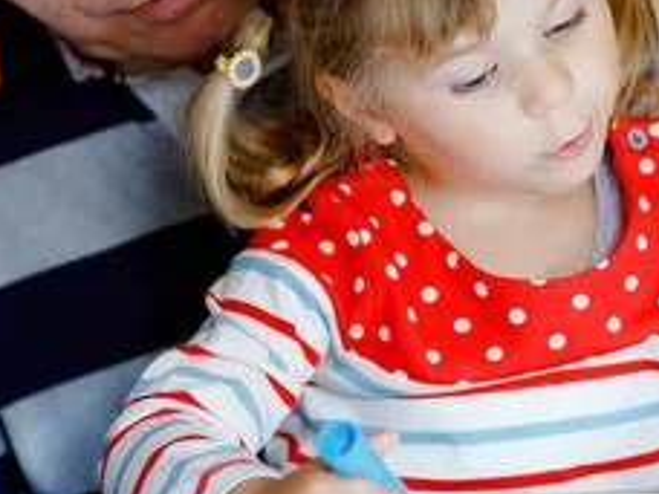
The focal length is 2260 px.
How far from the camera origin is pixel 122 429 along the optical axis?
1.20 m

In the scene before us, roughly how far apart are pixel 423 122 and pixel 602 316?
0.50 ft

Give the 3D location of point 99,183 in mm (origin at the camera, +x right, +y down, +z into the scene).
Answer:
(-159, -44, 1576)

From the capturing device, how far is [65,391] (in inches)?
61.9

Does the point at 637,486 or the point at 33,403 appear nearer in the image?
the point at 637,486

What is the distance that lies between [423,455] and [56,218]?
1.27ft

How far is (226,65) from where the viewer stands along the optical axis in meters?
1.35

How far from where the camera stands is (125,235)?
1.57 metres

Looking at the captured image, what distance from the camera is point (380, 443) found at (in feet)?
3.65

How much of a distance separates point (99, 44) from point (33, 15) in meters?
0.05

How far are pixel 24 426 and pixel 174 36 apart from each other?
290 millimetres

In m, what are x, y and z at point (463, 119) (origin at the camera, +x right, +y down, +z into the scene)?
(0.08, -0.07, 1.27)

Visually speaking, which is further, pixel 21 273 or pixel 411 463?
pixel 21 273

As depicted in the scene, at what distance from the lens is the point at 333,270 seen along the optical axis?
51.8 inches

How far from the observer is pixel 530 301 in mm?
1299

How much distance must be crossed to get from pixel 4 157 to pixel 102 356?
15 cm

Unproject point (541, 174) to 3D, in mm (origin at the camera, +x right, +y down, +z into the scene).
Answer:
(120, -41, 1279)

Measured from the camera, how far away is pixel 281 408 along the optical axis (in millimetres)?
1278

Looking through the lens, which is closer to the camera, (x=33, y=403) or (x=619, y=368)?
(x=619, y=368)

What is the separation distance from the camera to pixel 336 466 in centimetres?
107

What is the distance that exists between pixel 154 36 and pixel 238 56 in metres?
0.20
